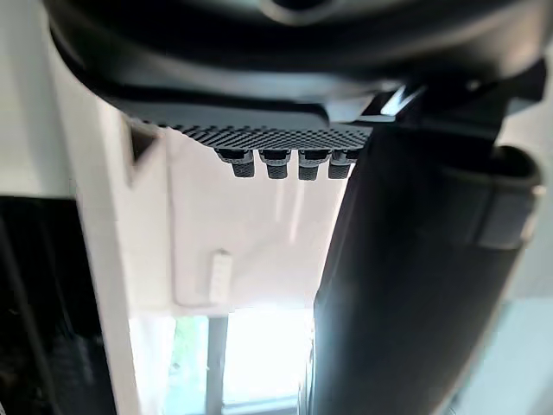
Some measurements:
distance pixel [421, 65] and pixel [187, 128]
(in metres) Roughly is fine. Just about 0.06 m.
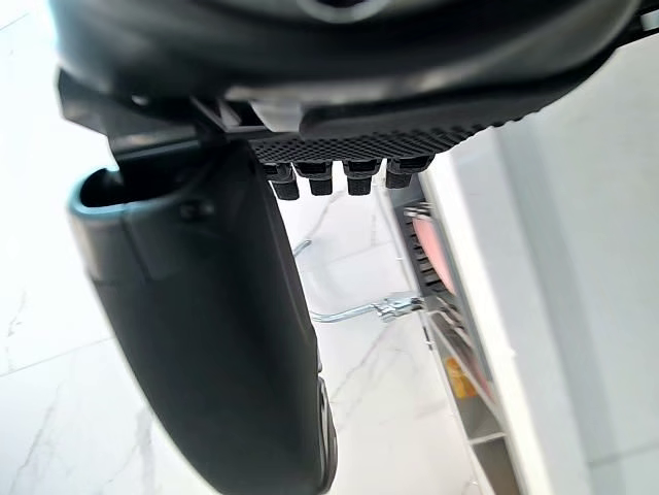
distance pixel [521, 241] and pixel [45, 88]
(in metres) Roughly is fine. Just about 1.13 m.
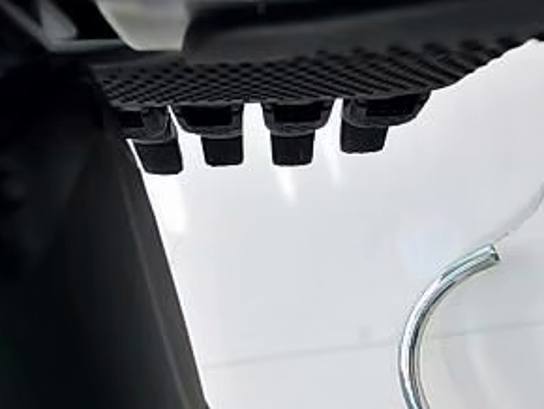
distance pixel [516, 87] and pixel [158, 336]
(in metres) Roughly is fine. Just about 0.51 m.
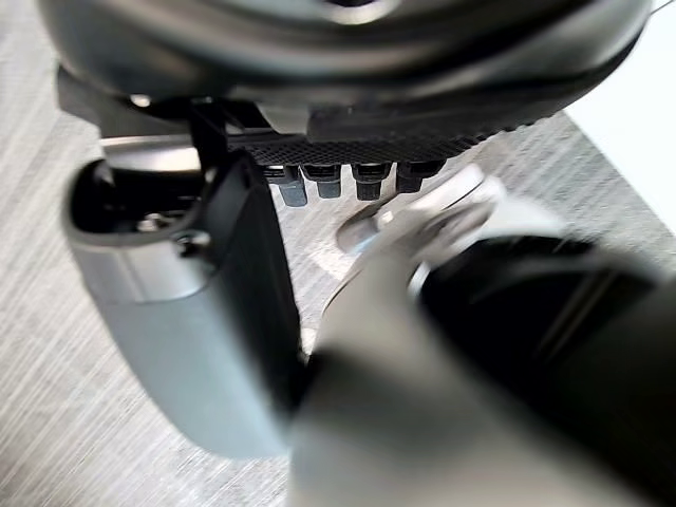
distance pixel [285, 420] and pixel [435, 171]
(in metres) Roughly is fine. Just about 0.09 m.
